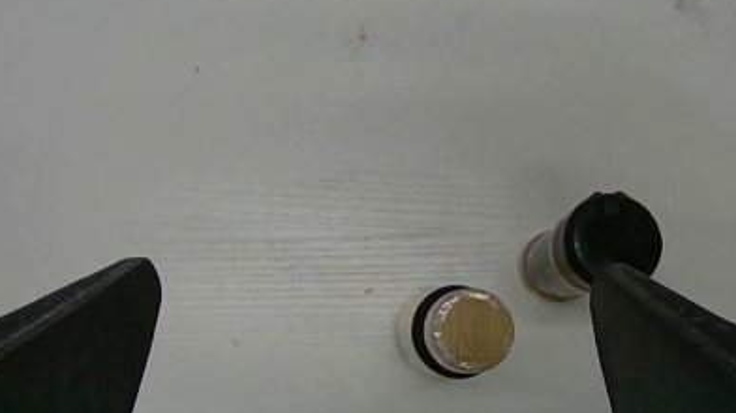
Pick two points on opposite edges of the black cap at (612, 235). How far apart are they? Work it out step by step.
True span ≈ 4.0 cm
Opposite edges: (564, 243), (658, 228)
Apparent span = √((658 - 564)² + (243 - 228)²) = 95 px
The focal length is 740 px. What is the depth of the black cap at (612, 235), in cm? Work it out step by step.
Distance = focal length · true span / apparent span = 740 · 4.0 / 95 = 31.2 cm
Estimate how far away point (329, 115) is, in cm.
41.0
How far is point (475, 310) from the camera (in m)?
0.24
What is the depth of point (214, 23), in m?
0.42
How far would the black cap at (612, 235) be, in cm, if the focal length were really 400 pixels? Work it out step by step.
Distance = focal length · true span / apparent span = 400 · 4.0 / 95 = 16.8 cm
